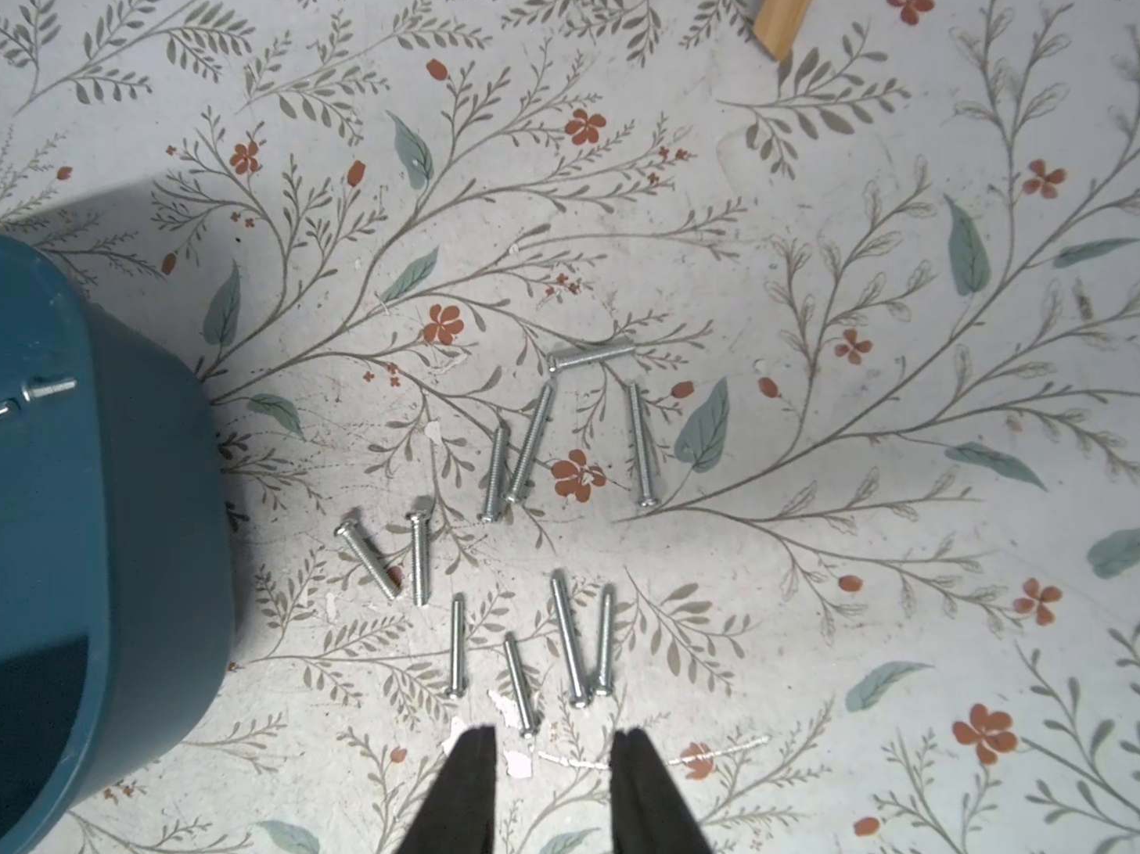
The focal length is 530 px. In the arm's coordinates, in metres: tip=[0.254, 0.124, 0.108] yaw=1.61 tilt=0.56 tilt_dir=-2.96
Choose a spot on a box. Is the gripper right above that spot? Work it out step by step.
Box: at (163, 501)
Going straight down, the gripper lands at: (586, 627)
Error right in the picture ≈ -0.125 m
Error up in the picture ≈ 0.043 m
Picture right, in the arm's axes = (cos(yaw), sin(yaw)) = (cos(1.61), sin(1.61)) = (-0.039, 0.999)
Picture up, in the arm's axes = (-sin(yaw), cos(yaw)) = (-0.999, -0.039)
Move = error right * picture right + error up * picture up = -0.125 * (-0.039, 0.999) + 0.043 * (-0.999, -0.039) = (-0.038, -0.127) m
Target = tip + move = (0.254, 0.124) + (-0.038, -0.127) = (0.216, -0.003) m
Length of the move = sqrt((-0.038)^2 + (-0.127)^2) = 0.133 m
Lined up (within 0.02 m)? 0.133 >= 0.02, so no
